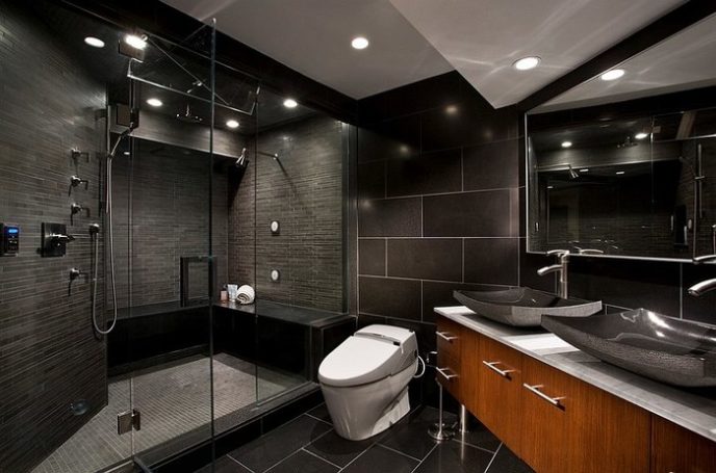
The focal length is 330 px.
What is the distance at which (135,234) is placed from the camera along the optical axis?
2.13m

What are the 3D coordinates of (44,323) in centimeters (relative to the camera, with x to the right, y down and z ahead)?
(-171, 48, 182)

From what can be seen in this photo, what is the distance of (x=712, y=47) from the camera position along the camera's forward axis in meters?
1.26

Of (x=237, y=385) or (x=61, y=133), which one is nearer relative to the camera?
(x=61, y=133)

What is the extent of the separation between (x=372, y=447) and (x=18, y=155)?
246 centimetres

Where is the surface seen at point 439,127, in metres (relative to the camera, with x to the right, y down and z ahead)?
(0.62, -0.82, 2.52)

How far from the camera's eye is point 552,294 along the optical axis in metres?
1.82

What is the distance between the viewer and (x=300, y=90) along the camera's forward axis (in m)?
2.54

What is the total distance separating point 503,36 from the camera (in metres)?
1.47

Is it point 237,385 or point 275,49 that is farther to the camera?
point 237,385

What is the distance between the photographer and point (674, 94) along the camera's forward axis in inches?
55.1

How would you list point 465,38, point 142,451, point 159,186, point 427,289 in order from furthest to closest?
point 427,289
point 159,186
point 142,451
point 465,38

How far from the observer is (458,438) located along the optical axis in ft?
6.94

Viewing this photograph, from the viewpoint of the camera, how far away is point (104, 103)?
2082 millimetres

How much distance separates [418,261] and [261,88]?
172 centimetres

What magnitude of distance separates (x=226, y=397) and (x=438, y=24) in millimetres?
2678

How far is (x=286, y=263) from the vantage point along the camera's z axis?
3.38 meters

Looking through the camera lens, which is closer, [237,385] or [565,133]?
[565,133]

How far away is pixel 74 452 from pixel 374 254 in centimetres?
224

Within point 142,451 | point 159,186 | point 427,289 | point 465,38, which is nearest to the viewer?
point 465,38

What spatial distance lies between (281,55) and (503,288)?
217 cm

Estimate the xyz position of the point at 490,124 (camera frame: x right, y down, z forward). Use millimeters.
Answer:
(911, -772, 2291)

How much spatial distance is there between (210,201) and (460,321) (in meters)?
1.54
